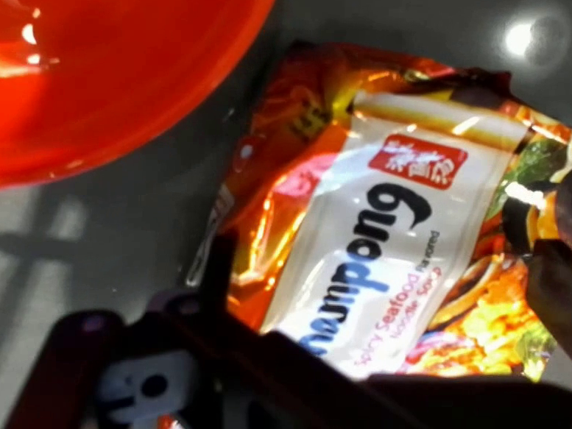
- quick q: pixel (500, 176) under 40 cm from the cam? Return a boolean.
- True
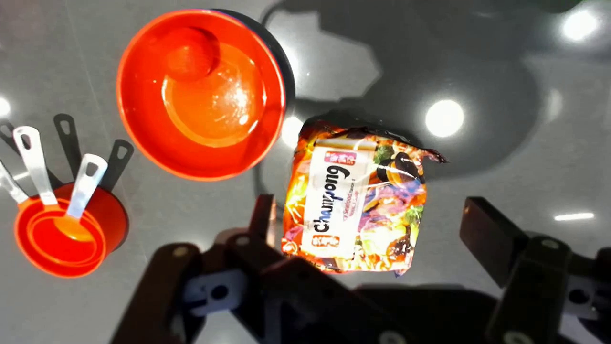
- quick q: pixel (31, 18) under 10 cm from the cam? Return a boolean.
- False
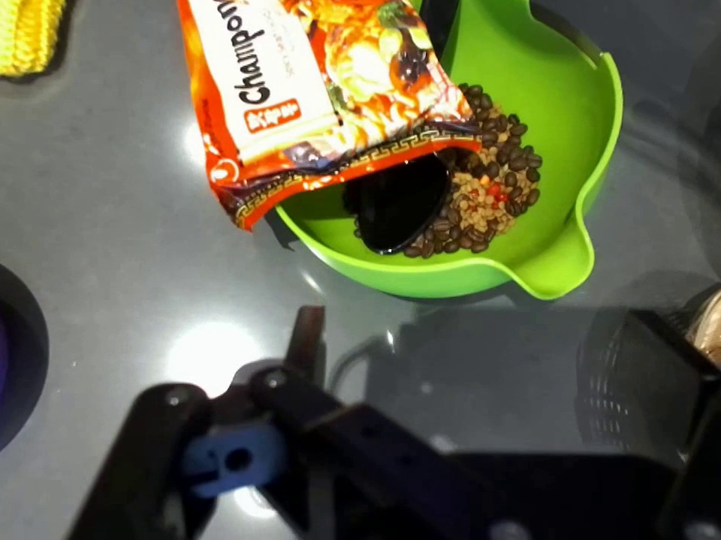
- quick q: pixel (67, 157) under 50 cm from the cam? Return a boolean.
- True
